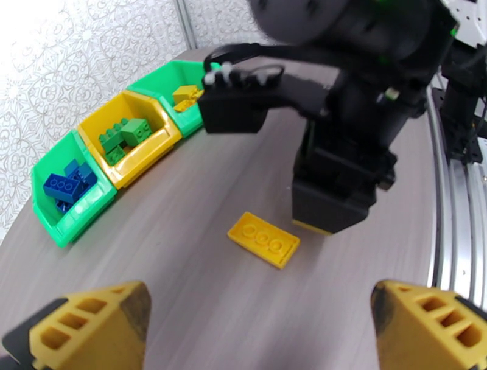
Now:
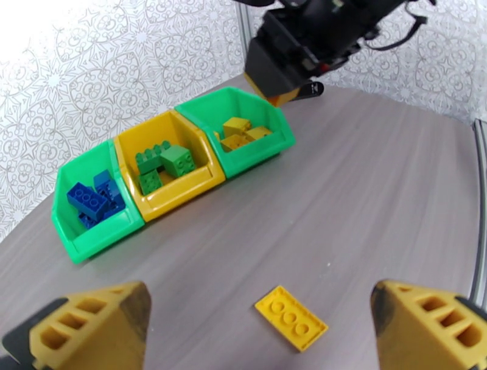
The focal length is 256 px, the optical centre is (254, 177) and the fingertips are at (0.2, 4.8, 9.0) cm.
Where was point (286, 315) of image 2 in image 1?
[258, 236]
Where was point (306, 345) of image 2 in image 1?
[283, 260]
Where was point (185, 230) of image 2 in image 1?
[155, 189]
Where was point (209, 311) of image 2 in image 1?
[189, 250]
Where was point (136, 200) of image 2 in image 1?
[106, 171]
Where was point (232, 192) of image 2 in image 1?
[190, 148]
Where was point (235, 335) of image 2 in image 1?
[217, 265]
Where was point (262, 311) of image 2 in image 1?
[236, 237]
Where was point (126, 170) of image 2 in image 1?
[93, 147]
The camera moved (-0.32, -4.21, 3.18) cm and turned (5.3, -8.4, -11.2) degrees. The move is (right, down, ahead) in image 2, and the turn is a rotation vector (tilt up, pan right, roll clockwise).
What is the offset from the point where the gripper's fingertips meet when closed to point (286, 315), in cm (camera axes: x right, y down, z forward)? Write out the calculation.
Match in image 1: (258, 236)
Lens distortion: too large to triangulate
Depth by eye: about 20.0 cm
Right of the camera: about 2.8 cm
Down from the camera: about 12.2 cm
From the fingertips = (right, down, depth) - fingertips = (2.8, 12.2, 20.0) - (0.2, 4.8, 9.0) = (2.6, 7.4, 11.0) cm
Between the fingers? no
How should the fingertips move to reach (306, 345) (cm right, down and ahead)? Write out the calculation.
Match in image 1: (283, 260)
Lens distortion: too large to triangulate
Depth by eye: about 17.2 cm
Right of the camera: about 4.3 cm
Down from the camera: about 14.0 cm
From the fingertips = (right, down, depth) - fingertips = (4.3, 14.0, 17.2) - (0.2, 4.8, 9.0) = (4.1, 9.2, 8.2) cm
Between the fingers? no
